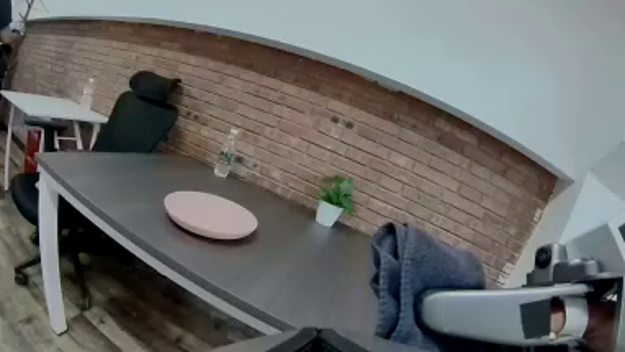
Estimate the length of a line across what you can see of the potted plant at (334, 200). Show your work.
Physical span ≈ 19.6 cm
Opposite edges: (334, 176), (334, 221)
Span in pixels = 221 − 176 = 45 px
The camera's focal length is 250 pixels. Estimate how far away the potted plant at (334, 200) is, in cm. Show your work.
Depth = focal length × physical span ÷ span in pixels = 250 × 19.6 ÷ 45 = 108.9 cm
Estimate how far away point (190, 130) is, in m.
1.25
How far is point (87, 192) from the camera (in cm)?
47.7
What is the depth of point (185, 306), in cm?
123.9
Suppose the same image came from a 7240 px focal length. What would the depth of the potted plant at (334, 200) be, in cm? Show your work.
Depth = focal length × physical span ÷ span in pixels = 7240 × 19.6 ÷ 45 = 3153.4 cm
